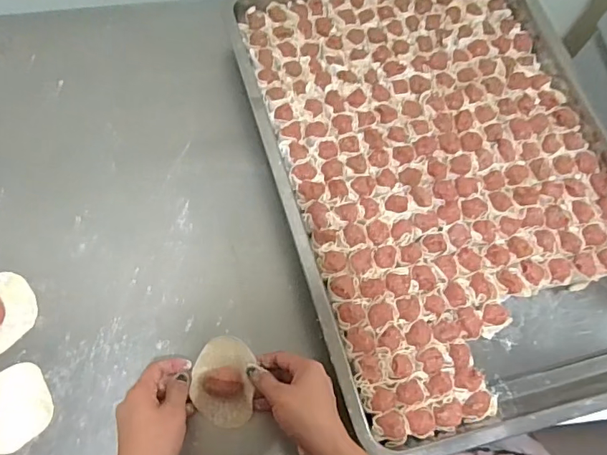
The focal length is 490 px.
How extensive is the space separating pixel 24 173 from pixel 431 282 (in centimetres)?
48.8

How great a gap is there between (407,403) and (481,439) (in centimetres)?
6.8

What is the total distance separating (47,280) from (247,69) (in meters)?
0.341

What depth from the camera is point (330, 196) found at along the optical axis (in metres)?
0.561

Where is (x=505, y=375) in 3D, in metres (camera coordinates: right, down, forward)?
(0.209, 0.156, 0.531)

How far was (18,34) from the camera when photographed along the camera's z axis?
0.635 metres

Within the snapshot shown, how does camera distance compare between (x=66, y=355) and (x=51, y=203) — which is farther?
(x=51, y=203)

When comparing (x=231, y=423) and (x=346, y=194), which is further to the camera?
(x=346, y=194)

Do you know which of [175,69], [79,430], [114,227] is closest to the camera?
[79,430]

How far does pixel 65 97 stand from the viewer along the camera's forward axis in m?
0.607

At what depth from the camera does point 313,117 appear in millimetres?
599

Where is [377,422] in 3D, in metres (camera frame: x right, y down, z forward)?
(0.070, 0.187, 0.465)

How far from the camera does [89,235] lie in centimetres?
54.0

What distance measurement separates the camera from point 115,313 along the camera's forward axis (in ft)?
1.663

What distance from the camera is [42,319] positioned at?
49.5 cm

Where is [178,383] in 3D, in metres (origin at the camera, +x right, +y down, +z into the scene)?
(-0.122, 0.151, 0.451)

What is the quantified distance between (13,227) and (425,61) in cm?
53.8

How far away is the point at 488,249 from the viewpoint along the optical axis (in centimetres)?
55.6

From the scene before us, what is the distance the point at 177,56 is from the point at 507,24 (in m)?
0.423

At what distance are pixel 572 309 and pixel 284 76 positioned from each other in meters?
0.423

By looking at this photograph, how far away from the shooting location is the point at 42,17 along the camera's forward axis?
641mm

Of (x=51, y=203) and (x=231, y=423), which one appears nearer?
(x=231, y=423)

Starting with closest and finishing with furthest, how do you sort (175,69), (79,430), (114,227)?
1. (79,430)
2. (114,227)
3. (175,69)
